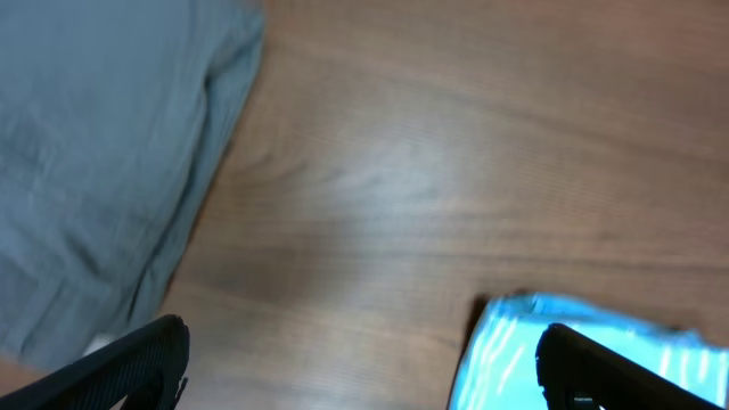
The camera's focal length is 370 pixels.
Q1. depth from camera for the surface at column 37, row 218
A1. Its depth is about 21.4 centimetres.

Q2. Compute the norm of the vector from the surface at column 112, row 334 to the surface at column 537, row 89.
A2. About 39.2 centimetres.

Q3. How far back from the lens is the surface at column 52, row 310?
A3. About 20.4 centimetres.

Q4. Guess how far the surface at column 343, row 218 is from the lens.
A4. I'd estimate 31.9 centimetres.

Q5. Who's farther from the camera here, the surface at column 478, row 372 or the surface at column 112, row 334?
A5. That would be the surface at column 478, row 372.

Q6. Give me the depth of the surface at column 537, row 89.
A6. Roughly 33.9 centimetres.

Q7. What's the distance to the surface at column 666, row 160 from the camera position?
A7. Roughly 36.0 centimetres from the viewpoint.

